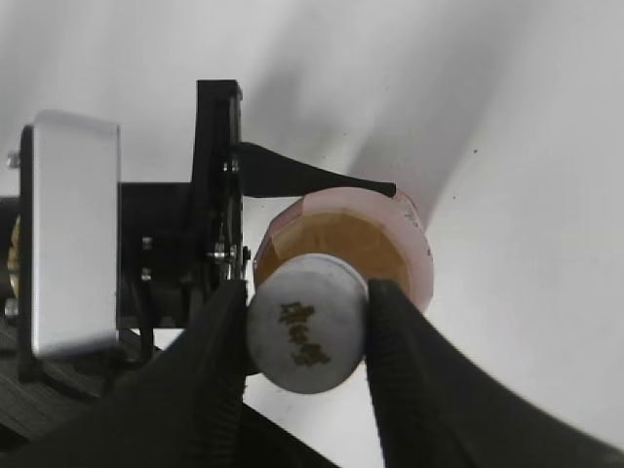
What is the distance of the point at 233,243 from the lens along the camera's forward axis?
0.207 m

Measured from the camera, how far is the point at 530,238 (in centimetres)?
30.3

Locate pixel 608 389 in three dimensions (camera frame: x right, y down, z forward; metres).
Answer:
(0.185, 0.109, 0.303)

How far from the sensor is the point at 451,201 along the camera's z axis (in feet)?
1.015

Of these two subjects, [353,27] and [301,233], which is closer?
[301,233]

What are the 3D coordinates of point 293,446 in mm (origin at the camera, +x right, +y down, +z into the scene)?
(-15, 165, 346)

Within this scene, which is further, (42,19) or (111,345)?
(42,19)

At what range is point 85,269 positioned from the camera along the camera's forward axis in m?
0.134

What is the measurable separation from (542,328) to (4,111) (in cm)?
40.9

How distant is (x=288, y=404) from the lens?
344 mm

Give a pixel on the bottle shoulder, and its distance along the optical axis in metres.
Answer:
(389, 240), 0.148 metres

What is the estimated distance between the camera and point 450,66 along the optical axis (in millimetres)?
300

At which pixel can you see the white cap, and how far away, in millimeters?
[307, 324], 105 millimeters

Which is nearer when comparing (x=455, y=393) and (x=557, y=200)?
(x=455, y=393)

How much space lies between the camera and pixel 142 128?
0.342 meters

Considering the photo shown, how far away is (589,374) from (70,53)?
0.412m

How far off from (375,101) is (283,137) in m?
0.066

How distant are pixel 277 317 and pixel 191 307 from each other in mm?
100

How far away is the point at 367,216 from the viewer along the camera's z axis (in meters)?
0.150
